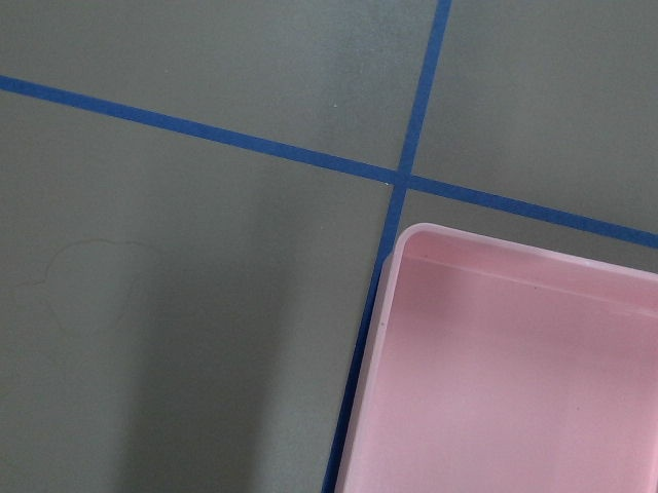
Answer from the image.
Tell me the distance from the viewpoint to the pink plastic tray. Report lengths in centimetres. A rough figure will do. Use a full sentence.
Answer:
From the lens, the pink plastic tray is about 34 cm away.
